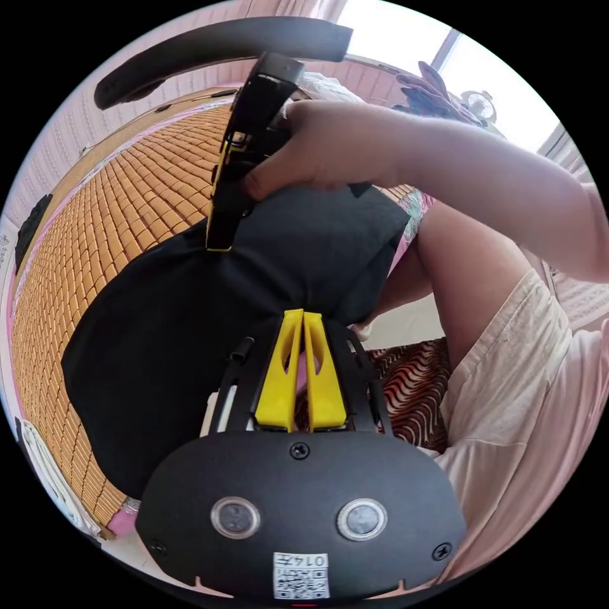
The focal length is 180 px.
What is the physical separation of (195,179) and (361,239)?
30.3 centimetres

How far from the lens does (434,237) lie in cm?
27.5

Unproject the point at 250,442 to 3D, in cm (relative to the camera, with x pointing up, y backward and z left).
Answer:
(-4.2, -4.7, 1.8)

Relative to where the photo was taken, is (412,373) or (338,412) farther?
(412,373)

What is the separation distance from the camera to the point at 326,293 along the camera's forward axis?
195 mm

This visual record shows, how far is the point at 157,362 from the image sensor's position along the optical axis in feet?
0.453

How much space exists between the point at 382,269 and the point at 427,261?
0.552 feet

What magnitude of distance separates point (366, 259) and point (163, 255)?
0.256 metres

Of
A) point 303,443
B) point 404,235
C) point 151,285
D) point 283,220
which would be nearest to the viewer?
point 303,443

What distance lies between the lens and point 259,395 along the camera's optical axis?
0.224 ft

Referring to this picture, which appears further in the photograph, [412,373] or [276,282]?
[412,373]

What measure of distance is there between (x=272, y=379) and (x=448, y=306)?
0.996 feet

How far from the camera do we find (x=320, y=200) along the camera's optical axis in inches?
9.28

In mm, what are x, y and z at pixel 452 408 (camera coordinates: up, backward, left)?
(-130, -167, -193)

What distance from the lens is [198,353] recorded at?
151mm

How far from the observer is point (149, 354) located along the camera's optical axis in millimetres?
138

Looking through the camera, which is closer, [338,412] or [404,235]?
[338,412]

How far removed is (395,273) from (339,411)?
1.420ft

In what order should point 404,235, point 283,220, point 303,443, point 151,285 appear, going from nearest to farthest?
point 303,443 < point 151,285 < point 283,220 < point 404,235

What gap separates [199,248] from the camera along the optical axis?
0.597ft

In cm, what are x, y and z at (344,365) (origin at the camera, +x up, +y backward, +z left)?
(-2.6, -8.2, -1.8)

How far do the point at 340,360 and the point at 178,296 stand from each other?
17.7 centimetres

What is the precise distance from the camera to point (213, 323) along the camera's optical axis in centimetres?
16.2
